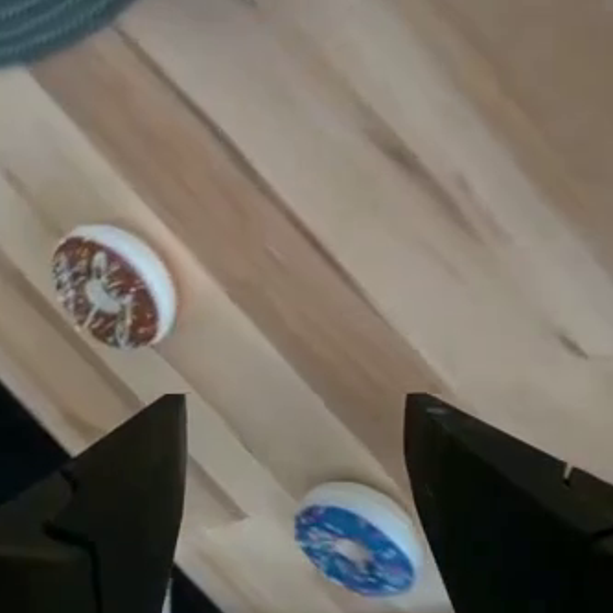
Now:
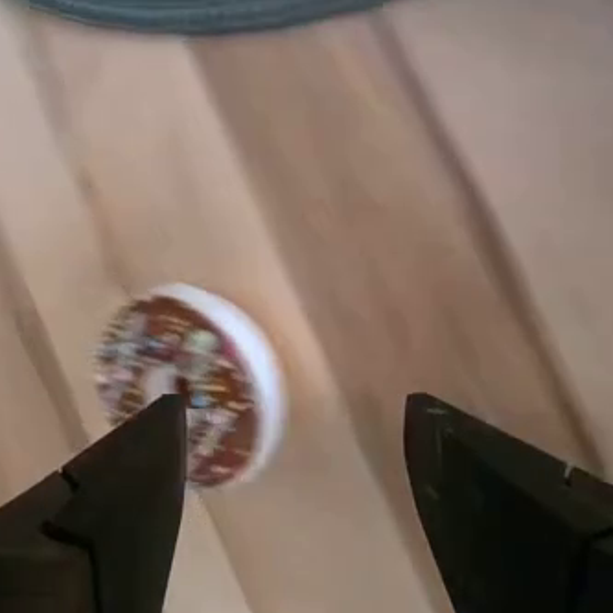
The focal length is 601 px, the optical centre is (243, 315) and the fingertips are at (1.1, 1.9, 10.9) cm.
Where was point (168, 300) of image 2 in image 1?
[75, 239]
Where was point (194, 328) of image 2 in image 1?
[93, 252]
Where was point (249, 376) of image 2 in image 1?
[131, 269]
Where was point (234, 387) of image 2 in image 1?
[127, 278]
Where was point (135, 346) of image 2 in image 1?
[69, 274]
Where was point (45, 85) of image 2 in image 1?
out of view
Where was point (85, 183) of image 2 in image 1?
[10, 177]
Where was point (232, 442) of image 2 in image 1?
[141, 311]
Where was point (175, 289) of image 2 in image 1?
[79, 230]
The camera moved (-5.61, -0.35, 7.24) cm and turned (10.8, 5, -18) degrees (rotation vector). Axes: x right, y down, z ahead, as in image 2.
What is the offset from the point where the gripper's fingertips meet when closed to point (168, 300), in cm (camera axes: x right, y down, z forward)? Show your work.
In image 1: (75, 239)
Lens distortion: small
Corrected for the turn = (75, 239) rotated by (-10.8, -5, 18) degrees = (35, 293)
Parallax in x = 35 - 168 = -133 px
Pixels from centre = 35 - 243 = -208 px
Depth = (focal length × move right - pixels from centre × move ahead) / parallax = (601 × (-5.61) - (-208) × 7.24) / (-133) = (-3371.61 - (-1505.92)) / (-133) = -1865.69 / (-133) = 14.0 cm
Right of the camera = (x - centre x) × depth / focal length = (168 - 243) × 14.0 / 601 = -1.7 cm
Down from the camera = (y - centre y) × depth / focal length = (300 - 315) × 14.0 / 601 = -0.3 cm
From the fingertips = (right, down, depth) - fingertips = (-1.7, -0.3, 14.0) - (1.1, 1.9, 10.9) = (-2.8, -2.2, 3.1) cm
Between the fingers? no
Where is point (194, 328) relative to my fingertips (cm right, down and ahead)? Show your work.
In image 1: (93, 252)
Lens distortion: small
Corrected for the turn = (93, 252) rotated by (-10.8, -5, 18) degrees = (48, 311)
Parallax in x = 48 - 194 = -146 px
Pixels from centre = 48 - 243 = -195 px
Depth = (focal length × move right - pixels from centre × move ahead) / parallax = (601 × (-5.61) - (-195) × 7.24) / (-146) = (-3371.61 - (-1411.8)) / (-146) = -1959.81 / (-146) = 13.4 cm
Right of the camera = (x - centre x) × depth / focal length = (194 - 243) × 13.4 / 601 = -1.1 cm
Down from the camera = (y - centre y) × depth / focal length = (328 - 315) × 13.4 / 601 = 0.3 cm
From the fingertips = (right, down, depth) - fingertips = (-1.1, 0.3, 13.4) - (1.1, 1.9, 10.9) = (-2.2, -1.6, 2.5) cm
Between the fingers? no
